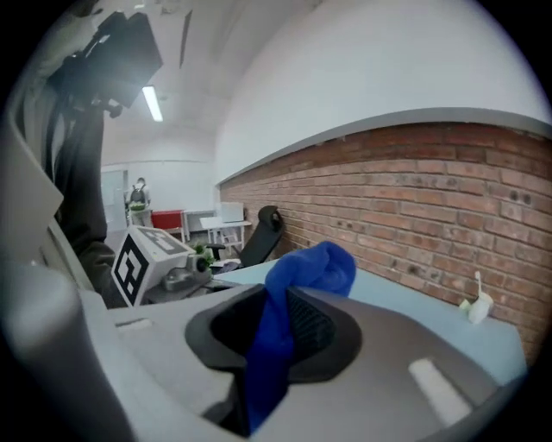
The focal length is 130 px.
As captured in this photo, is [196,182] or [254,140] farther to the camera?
[196,182]

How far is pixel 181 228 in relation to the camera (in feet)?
9.405

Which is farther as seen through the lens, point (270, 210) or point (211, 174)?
point (211, 174)

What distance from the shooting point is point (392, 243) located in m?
0.455

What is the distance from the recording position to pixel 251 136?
1.216 m

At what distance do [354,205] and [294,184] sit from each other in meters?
0.489

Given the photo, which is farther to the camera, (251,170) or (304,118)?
(251,170)

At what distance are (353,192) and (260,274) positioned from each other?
601mm

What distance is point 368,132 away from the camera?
1.559ft

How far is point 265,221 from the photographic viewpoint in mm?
1064

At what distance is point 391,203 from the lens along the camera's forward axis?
454 mm

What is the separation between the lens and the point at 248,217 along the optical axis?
1776 mm

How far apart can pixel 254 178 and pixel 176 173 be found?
2939 millimetres

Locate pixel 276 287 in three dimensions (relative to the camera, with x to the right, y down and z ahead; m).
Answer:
(0.000, 0.055, 0.102)

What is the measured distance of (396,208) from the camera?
43.7 centimetres

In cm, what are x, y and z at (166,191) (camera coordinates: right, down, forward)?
(-298.8, -82.3, 286.7)

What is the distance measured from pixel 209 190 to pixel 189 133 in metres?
1.762

